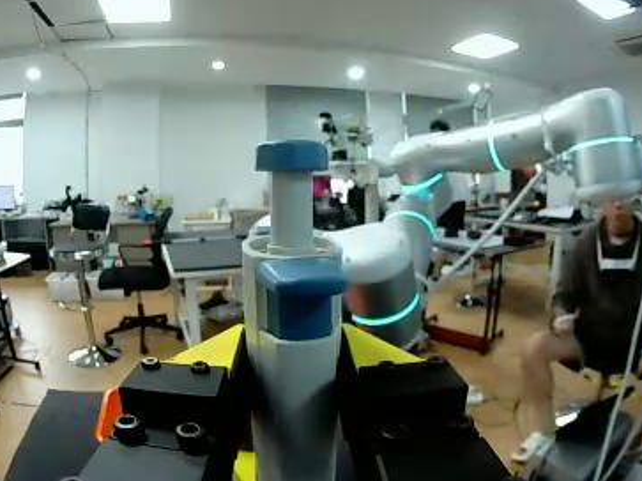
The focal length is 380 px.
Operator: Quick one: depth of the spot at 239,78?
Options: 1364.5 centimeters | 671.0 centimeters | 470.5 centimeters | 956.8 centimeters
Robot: 470.5 centimeters
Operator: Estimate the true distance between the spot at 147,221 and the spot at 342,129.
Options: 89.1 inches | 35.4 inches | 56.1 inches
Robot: 89.1 inches
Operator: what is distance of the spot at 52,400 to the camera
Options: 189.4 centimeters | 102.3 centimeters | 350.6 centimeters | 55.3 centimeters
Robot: 55.3 centimeters
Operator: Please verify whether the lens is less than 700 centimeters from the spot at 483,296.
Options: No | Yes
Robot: Yes
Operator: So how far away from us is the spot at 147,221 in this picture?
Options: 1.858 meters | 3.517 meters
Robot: 3.517 meters
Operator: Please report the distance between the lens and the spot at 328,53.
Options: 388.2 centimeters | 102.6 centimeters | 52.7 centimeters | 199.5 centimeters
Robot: 388.2 centimeters
